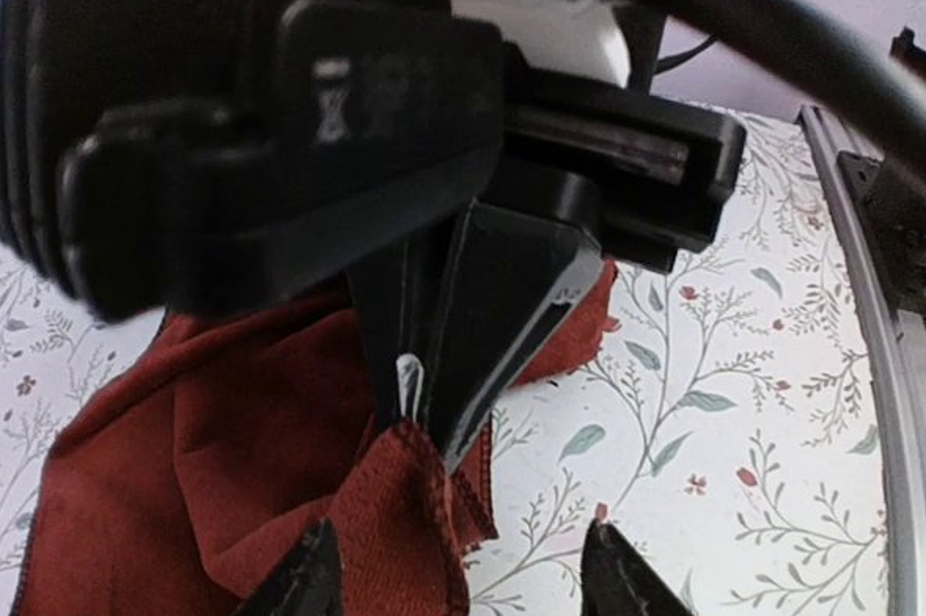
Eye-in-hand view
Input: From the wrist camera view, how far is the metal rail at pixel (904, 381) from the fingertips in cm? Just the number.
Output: 28.4
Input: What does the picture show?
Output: A black robot gripper is pinching a dark red cloth over a white floral-patterned surface.
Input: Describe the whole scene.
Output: A black robot gripper reaches down and pinches a dark red cloth lying on a white surface printed with leaves and small red flowers. A silver metal rail runs along the right side, with black equipment mounted near it. The dark tips of another gripper show at the bottom edge.
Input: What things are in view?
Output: Black robot grippers, a dark red cloth, a white floral-patterned surface, a metal rail and some black cables are in view.
